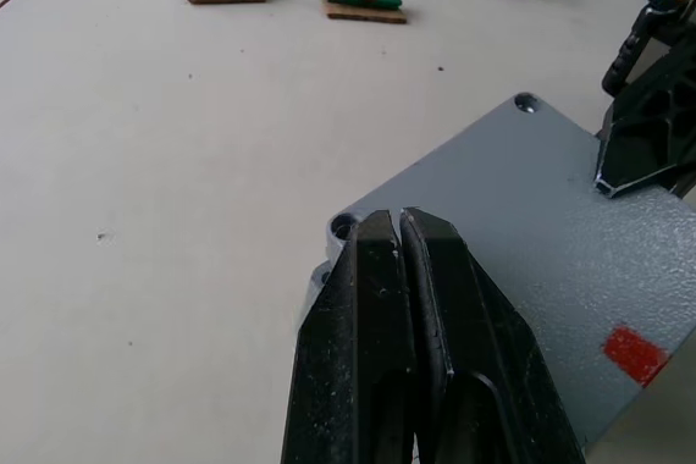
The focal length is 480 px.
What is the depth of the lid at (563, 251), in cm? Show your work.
Real span: about 7.1 cm
Edges: (450, 140), (669, 356)
Span in pixels = sqrt((669 - 450)^2 + (356 - 140)^2) = 308 px
Depth = focal length * real span / span in pixels = 480 * 7.1 / 308 = 11.1 cm
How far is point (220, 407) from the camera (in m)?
0.146
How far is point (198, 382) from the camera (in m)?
0.149
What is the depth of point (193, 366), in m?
0.151
